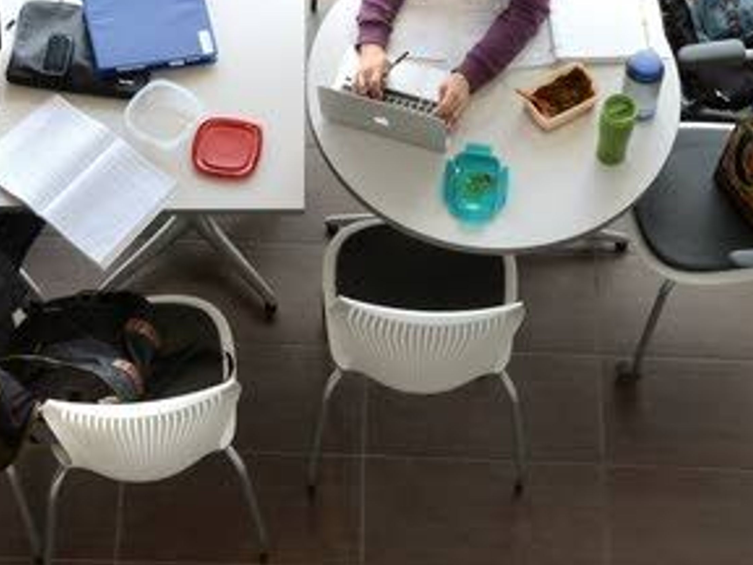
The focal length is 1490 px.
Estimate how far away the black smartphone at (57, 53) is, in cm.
353.5
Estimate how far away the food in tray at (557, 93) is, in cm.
346.3
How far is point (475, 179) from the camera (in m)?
3.38
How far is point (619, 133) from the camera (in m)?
3.35
